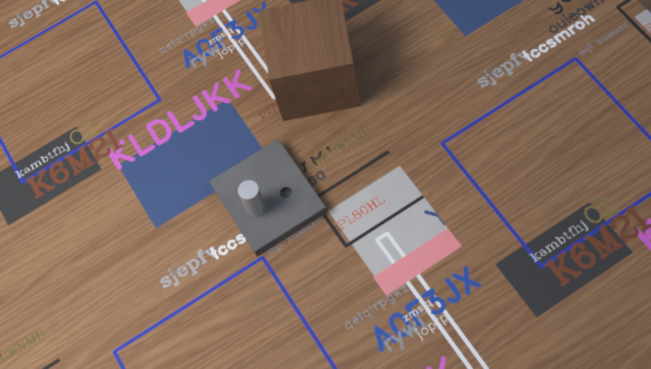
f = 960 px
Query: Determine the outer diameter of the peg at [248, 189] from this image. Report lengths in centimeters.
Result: 1.3
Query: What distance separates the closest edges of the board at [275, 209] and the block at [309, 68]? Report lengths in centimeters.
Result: 1.8
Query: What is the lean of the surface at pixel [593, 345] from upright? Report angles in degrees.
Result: 90
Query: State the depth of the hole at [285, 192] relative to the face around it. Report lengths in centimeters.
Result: 0.6
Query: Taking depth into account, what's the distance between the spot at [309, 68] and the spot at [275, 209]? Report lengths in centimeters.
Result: 9.3
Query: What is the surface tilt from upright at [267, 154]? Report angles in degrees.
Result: 90
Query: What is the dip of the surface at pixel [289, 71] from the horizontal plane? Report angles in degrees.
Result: 1
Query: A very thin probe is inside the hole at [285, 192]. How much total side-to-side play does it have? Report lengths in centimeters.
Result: 0.8
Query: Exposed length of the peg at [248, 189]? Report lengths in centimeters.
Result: 2.9
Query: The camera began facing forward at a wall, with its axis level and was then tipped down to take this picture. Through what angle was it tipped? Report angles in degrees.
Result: 64
